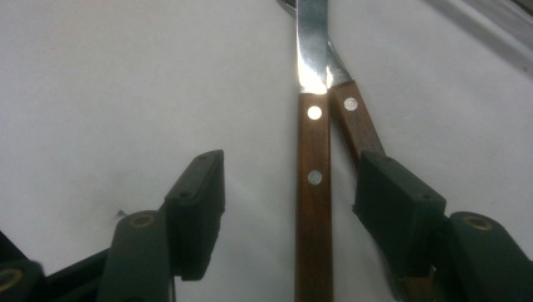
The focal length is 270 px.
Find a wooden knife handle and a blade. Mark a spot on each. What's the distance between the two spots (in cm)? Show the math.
Wooden knife handle: at (313, 286), depth ≈ 9.5 cm
Blade: at (312, 73), depth ≈ 12.9 cm
Gap in the image plane ≈ 8.4 cm
Depth gap = 12.9 - 9.5 = 3.4 cm
Distance = √(gap in the image plane² + depth gap²) = √(8.4² + 3.4²) = 9.1 cm
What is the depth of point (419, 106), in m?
0.128
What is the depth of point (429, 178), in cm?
12.5
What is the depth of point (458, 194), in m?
0.123
